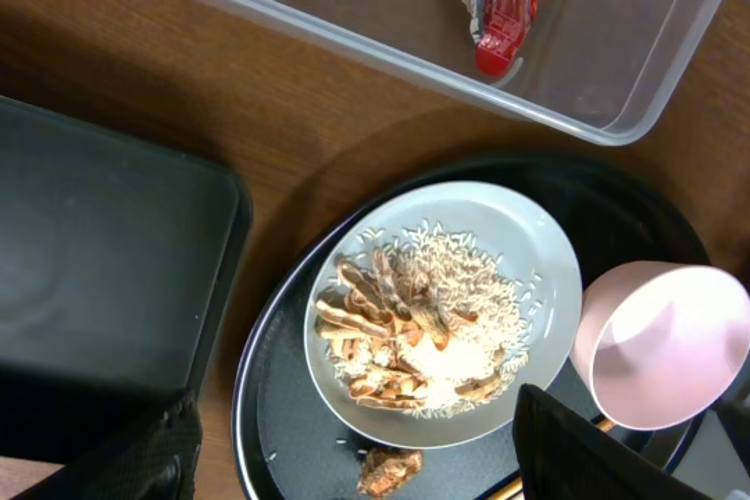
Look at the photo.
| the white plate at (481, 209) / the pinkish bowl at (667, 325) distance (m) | 0.19 |
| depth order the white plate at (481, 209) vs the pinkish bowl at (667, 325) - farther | pinkish bowl |
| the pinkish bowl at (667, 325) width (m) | 0.12 |
